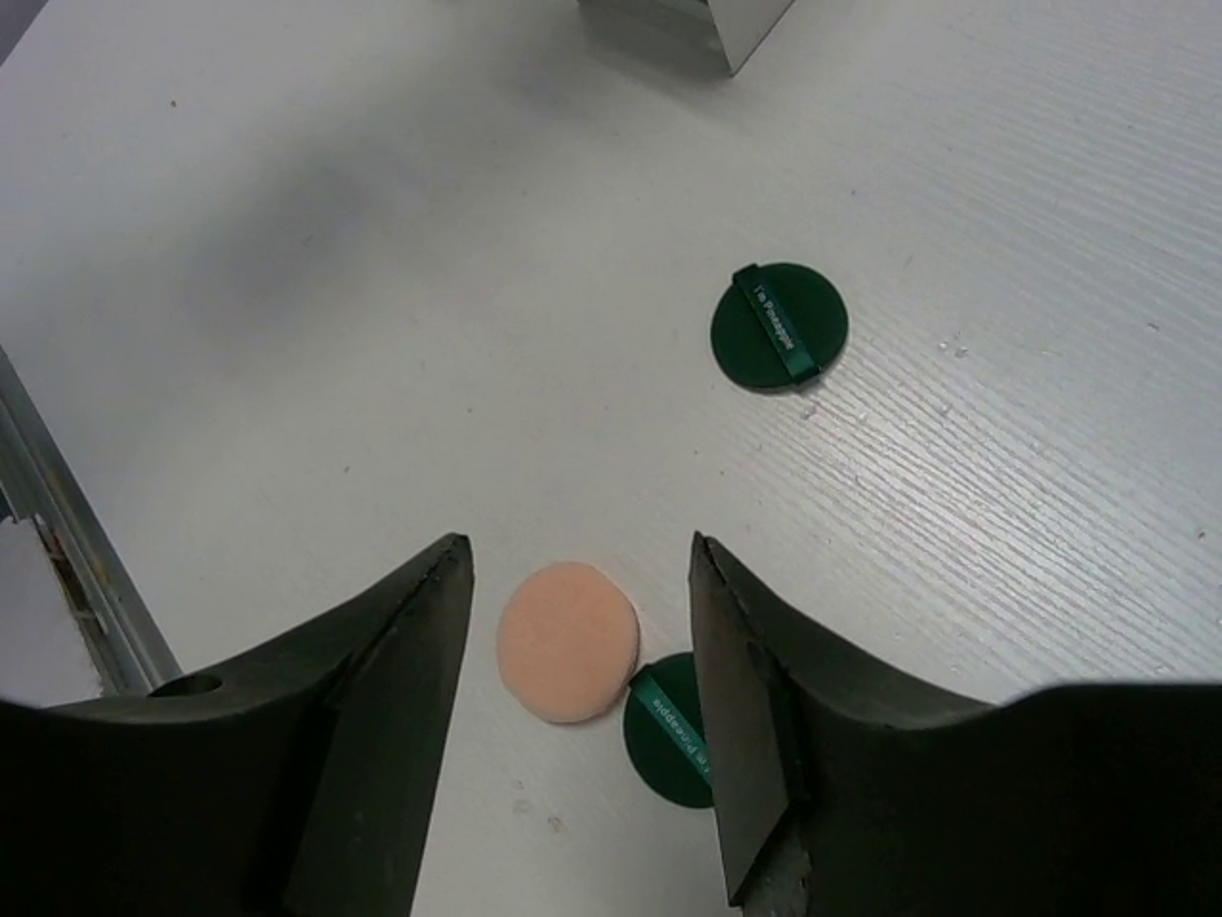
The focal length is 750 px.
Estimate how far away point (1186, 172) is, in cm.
24.9
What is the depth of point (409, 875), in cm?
10.7
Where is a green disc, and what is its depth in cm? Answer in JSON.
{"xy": [783, 319], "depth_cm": 28.2}
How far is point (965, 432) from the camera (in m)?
0.26
